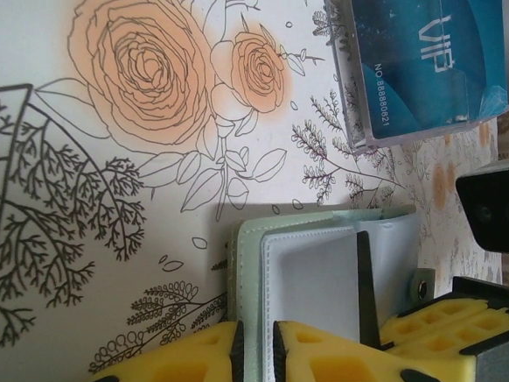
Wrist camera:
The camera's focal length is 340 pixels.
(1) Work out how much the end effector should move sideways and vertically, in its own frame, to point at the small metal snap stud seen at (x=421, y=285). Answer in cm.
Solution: It's 9.7 cm right and 5.3 cm down.
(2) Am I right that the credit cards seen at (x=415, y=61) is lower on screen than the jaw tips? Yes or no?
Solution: No.
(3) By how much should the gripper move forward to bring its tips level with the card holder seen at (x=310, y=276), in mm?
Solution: About 32 mm along the axis.
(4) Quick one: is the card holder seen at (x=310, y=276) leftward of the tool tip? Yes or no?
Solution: no
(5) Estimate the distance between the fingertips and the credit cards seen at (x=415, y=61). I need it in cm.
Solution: approx 12.7 cm
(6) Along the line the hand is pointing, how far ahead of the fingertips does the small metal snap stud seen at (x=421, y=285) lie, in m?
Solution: Around 0.090 m to go.
